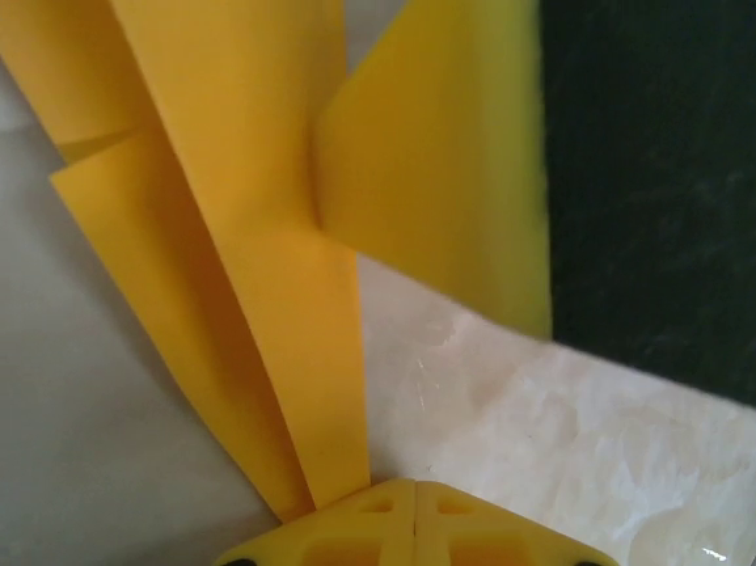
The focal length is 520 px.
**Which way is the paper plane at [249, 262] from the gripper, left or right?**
left

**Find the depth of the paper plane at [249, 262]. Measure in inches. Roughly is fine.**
about 3 in

